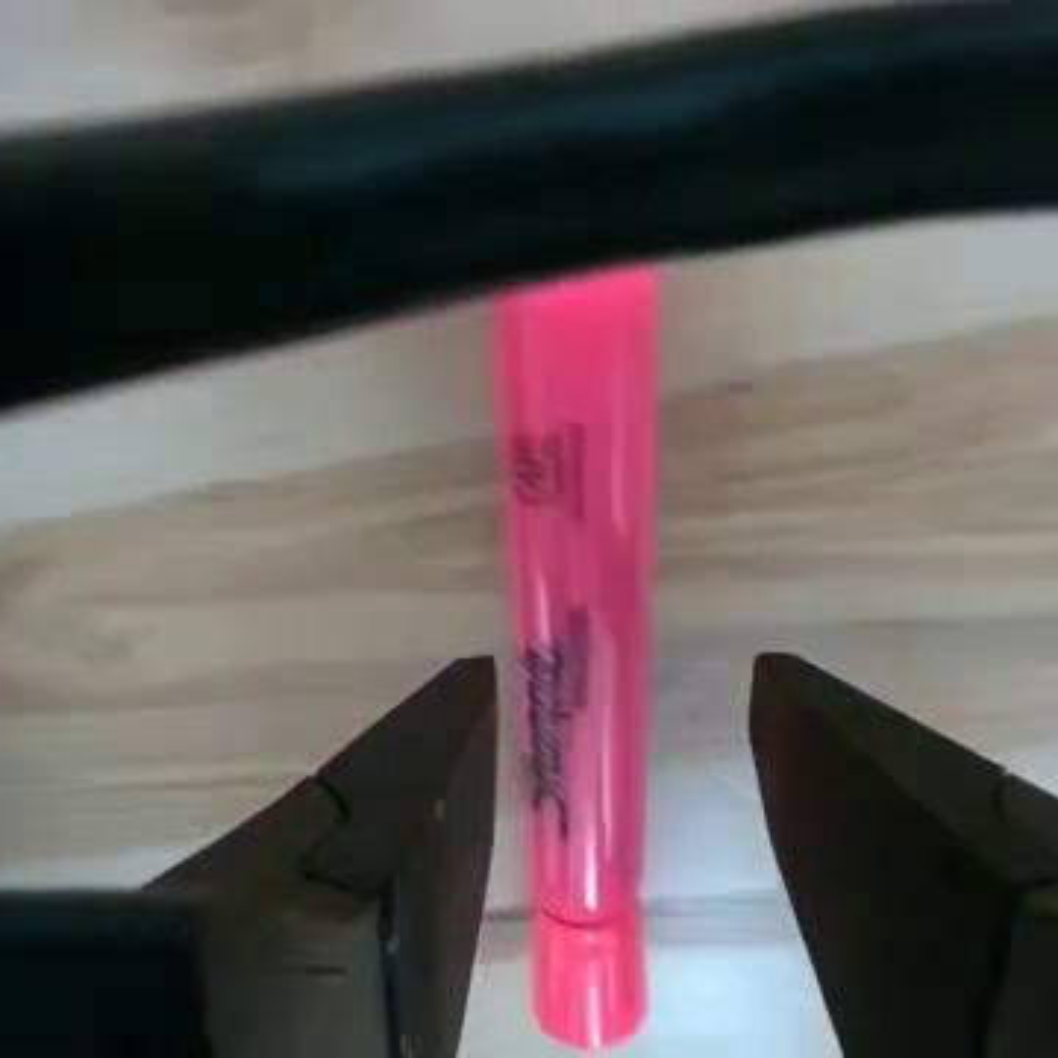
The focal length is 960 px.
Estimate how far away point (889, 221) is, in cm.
10.6
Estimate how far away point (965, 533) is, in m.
0.123
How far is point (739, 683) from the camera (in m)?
0.133
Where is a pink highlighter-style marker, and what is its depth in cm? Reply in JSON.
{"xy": [571, 706], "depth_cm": 11.7}
